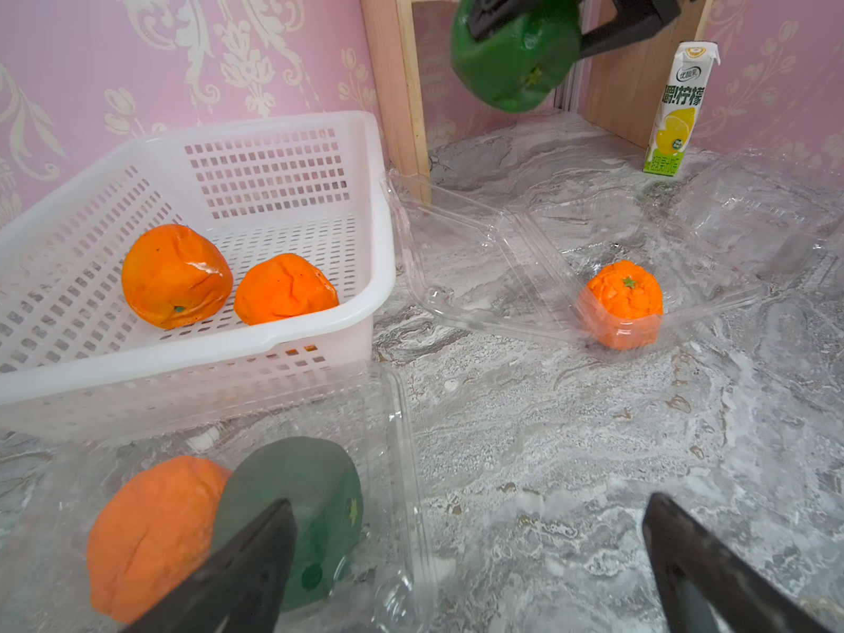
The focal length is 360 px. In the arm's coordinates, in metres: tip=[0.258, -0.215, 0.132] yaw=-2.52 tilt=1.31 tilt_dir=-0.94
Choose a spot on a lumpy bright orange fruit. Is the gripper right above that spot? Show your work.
Lumpy bright orange fruit: at (144, 536)
Where the gripper would land: (477, 615)
Gap right in the image ≈ -0.145 m
Gap up in the image ≈ 0.017 m
Image right, in the arm's axes = (cos(yaw), sin(yaw)) = (cos(-2.52), sin(-2.52)) = (-0.813, -0.582)
Image up, in the arm's axes = (-sin(yaw), cos(yaw)) = (0.582, -0.813)
Move = gap right · image right + gap up · image up = -0.145 · (-0.813, -0.582) + 0.017 · (0.582, -0.813) = (0.128, 0.071) m
New position = tip + move = (0.258, -0.215) + (0.128, 0.071) = (0.386, -0.144) m
Length of the move = √(0.128² + 0.071²) = 0.146 m
Lined up (within 0.02 m)? 0.146 ≥ 0.02, so no
